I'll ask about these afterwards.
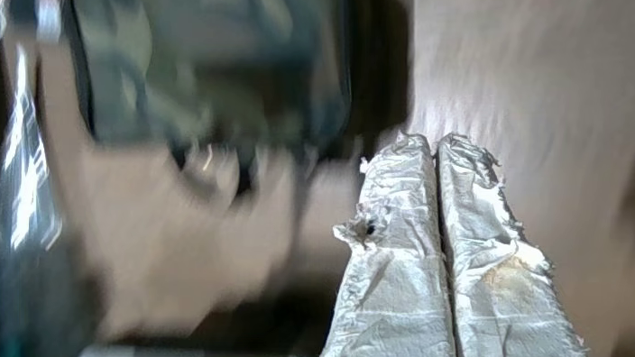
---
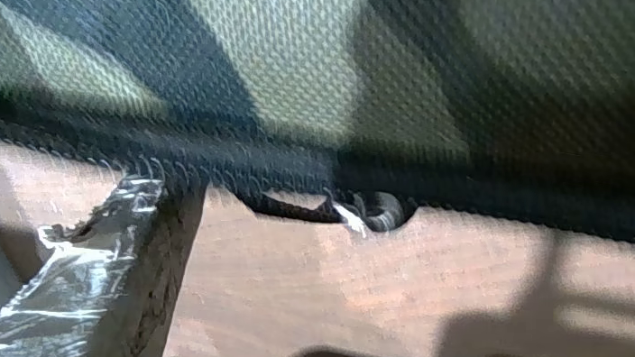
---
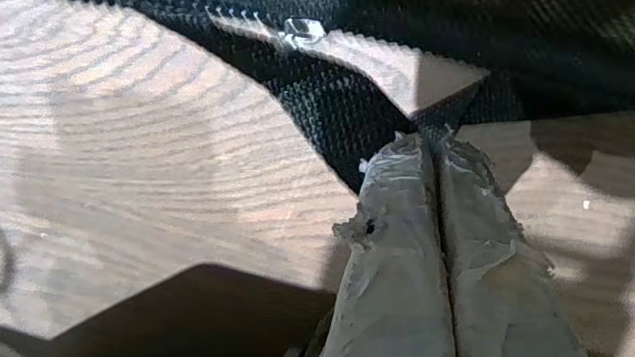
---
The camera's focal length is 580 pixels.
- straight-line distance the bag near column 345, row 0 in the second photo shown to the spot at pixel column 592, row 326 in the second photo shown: 10.1in
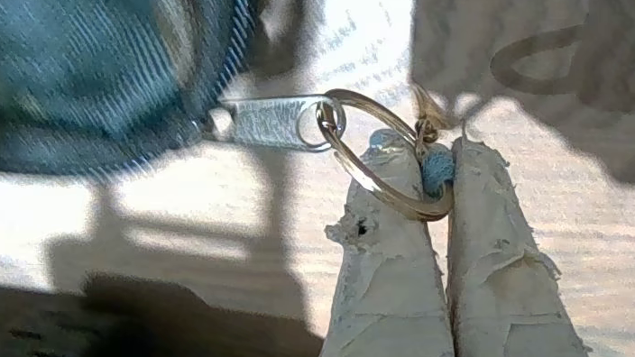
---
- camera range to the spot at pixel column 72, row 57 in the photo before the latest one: 13.0in
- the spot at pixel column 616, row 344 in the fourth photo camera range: 13.6in
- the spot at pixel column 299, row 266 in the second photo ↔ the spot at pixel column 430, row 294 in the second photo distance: 3.1in
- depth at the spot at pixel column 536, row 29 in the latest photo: 10.1in
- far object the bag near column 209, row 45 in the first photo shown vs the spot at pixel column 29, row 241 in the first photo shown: The spot at pixel column 29, row 241 in the first photo shown
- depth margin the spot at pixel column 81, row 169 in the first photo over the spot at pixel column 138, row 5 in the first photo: 11.2in
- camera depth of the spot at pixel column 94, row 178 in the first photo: 36.7in
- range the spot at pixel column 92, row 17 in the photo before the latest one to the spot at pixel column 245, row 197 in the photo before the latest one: 4.8in
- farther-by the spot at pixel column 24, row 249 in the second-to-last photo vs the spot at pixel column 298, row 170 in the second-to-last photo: 4.3in
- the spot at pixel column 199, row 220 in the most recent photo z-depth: 13.9in
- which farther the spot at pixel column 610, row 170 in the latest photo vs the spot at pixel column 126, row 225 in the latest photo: The spot at pixel column 126, row 225 in the latest photo
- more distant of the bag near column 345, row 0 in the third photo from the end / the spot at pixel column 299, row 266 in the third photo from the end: The spot at pixel column 299, row 266 in the third photo from the end
